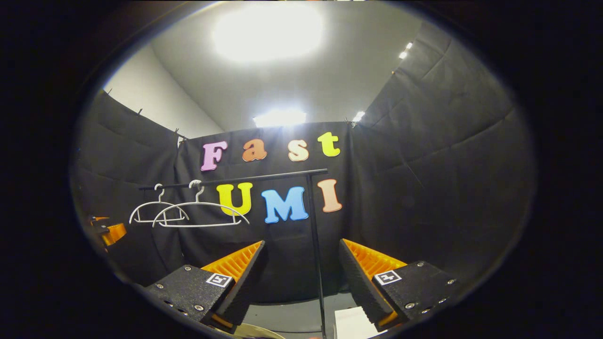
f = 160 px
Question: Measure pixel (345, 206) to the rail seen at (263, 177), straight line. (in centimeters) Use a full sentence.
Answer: Between pixel (345, 206) and the rail seen at (263, 177), the distance is 92.1 cm.

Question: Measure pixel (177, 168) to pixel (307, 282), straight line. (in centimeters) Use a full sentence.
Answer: Between pixel (177, 168) and pixel (307, 282), the distance is 174.9 cm.

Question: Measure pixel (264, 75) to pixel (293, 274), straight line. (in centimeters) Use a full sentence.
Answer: Between pixel (264, 75) and pixel (293, 274), the distance is 281.7 cm.

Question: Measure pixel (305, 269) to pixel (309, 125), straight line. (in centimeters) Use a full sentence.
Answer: Between pixel (305, 269) and pixel (309, 125), the distance is 151.1 cm.

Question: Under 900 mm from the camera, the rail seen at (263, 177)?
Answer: yes

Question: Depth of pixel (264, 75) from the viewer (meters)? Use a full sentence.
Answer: Seen from the camera, pixel (264, 75) lies at a depth of 1.786 m.

